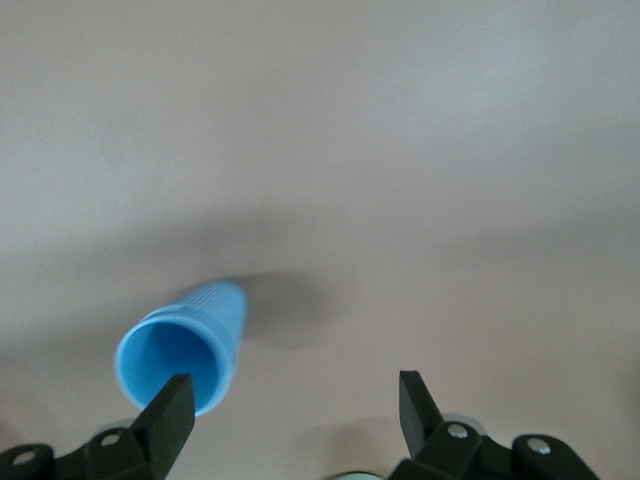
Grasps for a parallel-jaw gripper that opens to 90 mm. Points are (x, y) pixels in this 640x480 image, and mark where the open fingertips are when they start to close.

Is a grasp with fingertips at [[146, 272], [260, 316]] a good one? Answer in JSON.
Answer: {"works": false, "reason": "slips"}

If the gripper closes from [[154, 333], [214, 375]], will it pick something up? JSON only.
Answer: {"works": false, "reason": "too_narrow"}

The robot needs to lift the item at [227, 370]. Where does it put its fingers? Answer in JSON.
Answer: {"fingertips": [[133, 319], [234, 389]]}

